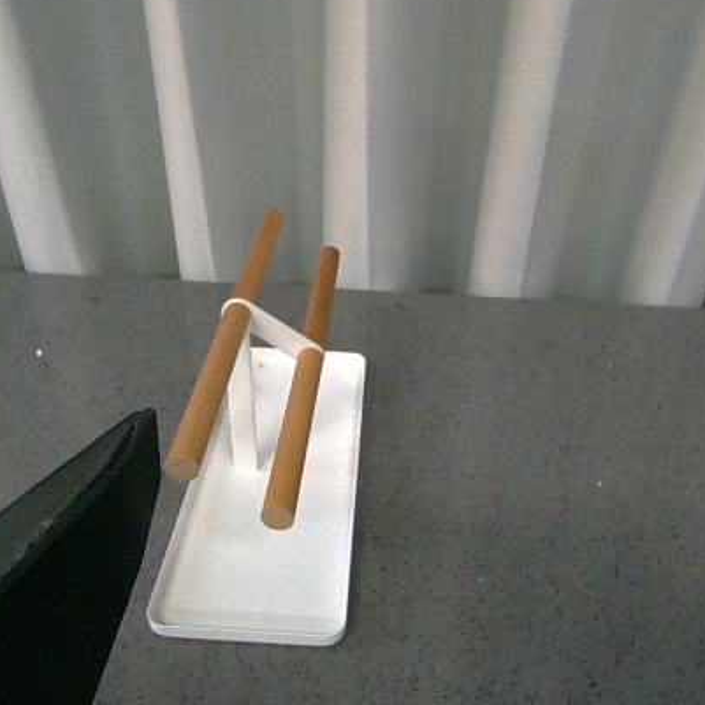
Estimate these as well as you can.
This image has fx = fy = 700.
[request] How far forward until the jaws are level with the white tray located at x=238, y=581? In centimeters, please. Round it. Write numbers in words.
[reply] Nineteen centimetres.
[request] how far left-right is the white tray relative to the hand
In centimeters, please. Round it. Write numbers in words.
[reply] Nine centimetres left.
